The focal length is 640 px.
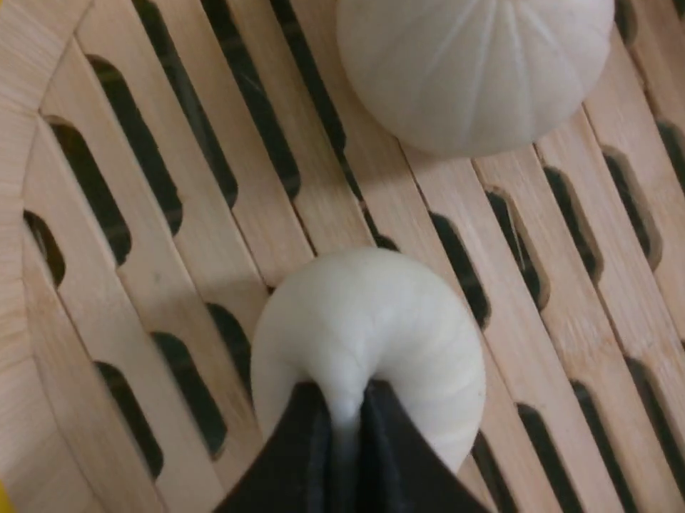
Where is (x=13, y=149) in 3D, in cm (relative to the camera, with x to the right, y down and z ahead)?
(-7.0, -2.3, 13.5)

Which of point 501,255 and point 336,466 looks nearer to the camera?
point 336,466

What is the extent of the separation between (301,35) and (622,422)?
11.9 centimetres

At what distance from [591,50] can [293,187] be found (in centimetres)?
6.8

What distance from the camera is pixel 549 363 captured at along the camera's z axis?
0.510ft

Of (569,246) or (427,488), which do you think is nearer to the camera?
(427,488)

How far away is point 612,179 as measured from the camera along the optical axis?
0.155 meters

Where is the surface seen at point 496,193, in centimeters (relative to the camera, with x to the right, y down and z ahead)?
(3.6, -1.5, 15.4)

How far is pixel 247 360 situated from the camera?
0.151 meters

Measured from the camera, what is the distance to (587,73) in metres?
0.122

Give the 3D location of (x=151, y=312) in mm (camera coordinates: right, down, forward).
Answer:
(-44, 13, 148)

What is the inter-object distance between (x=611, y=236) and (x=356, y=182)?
0.199 ft

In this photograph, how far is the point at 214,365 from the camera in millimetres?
150

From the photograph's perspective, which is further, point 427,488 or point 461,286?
point 461,286

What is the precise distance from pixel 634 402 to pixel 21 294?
0.145 m

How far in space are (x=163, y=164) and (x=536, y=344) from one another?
0.097 meters

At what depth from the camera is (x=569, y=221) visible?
155 mm

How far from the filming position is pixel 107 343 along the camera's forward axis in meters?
0.147

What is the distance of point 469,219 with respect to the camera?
15.1 cm

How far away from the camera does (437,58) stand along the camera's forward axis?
0.118 metres

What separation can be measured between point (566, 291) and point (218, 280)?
8.1 centimetres
